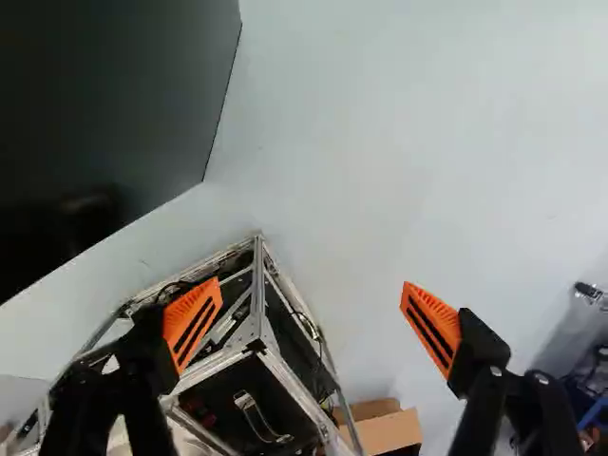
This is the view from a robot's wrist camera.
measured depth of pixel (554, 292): 136.0cm.
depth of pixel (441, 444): 171.5cm.
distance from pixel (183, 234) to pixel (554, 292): 207.4cm.
